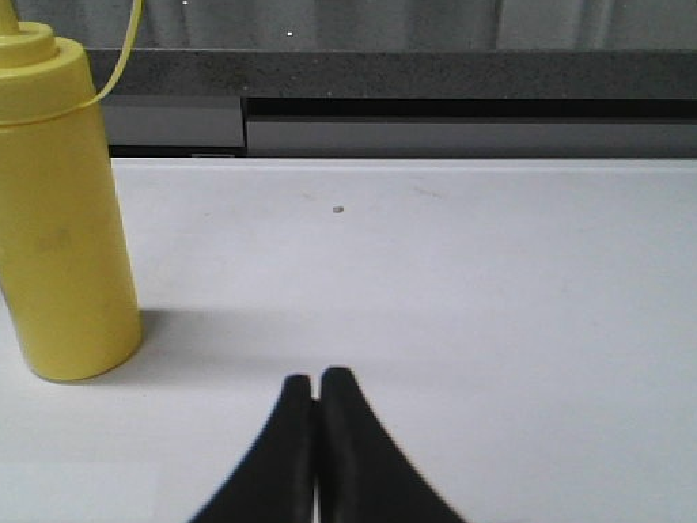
Query: From this vantage point, how far off is point x=290, y=299? Use a full sentence.
Result: The photo places point x=290, y=299 at a depth of 411 mm.
Query: Quick one: depth of point x=256, y=143? Use a full sentence.
Result: Seen from the camera, point x=256, y=143 lies at a depth of 583 mm.
Query: Can you estimate how far point x=290, y=299 is from point x=256, y=143? Use a full sentence.
Result: The estimated distance from point x=290, y=299 to point x=256, y=143 is 219 mm.
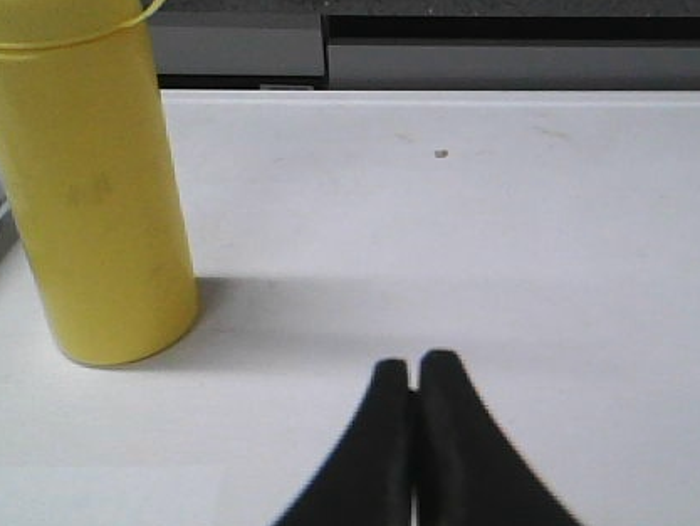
Query: From this vantage point, how far off is point x=433, y=184? Use a full sentence.
Result: The photo places point x=433, y=184 at a depth of 472 mm.
Query: Quick one: depth of point x=590, y=123? Use a full sentence.
Result: Seen from the camera, point x=590, y=123 lies at a depth of 519 mm.
Query: Can you estimate how far point x=363, y=173 is from point x=163, y=449? Use a full sentence.
Result: The estimated distance from point x=363, y=173 to point x=163, y=449 is 214 mm.
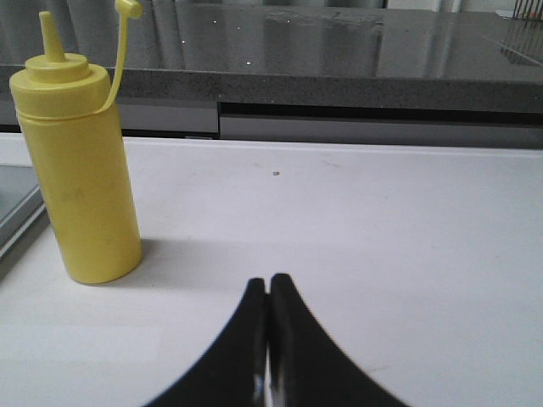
Query: From this vantage point, how far off is point x=291, y=87? Use a full sentence.
Result: The photo places point x=291, y=87 at a depth of 533 mm.
Query: Quick one: depth of point x=486, y=225? Use a full sentence.
Result: Seen from the camera, point x=486, y=225 lies at a depth of 423 mm.
Query: Can you estimate how far point x=200, y=269 is from point x=114, y=296? Use a full sentence.
Result: The estimated distance from point x=200, y=269 to point x=114, y=296 is 71 mm.
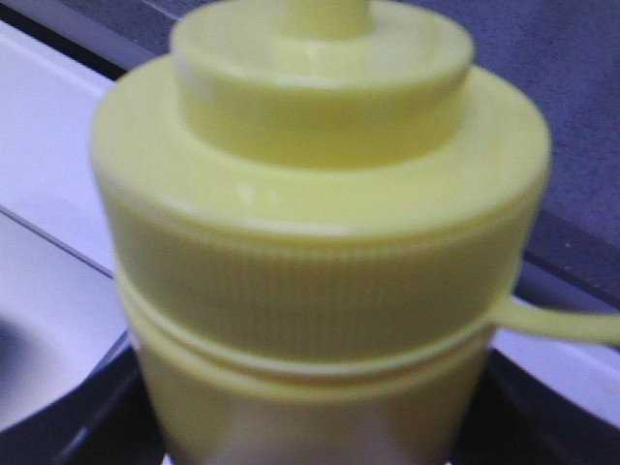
Query: From this vantage point, how far off is point x=388, y=432? Use a full sentence.
Result: The photo places point x=388, y=432 at a depth of 68 mm.
Query: Quick one: depth of point x=523, y=415? Use a full sentence.
Result: Seen from the camera, point x=523, y=415 lies at a depth of 66 mm.
Query: Can you estimate how far point x=576, y=250 is from point x=133, y=321? Use a full sentence.
Result: The estimated distance from point x=576, y=250 to point x=133, y=321 is 315 mm.
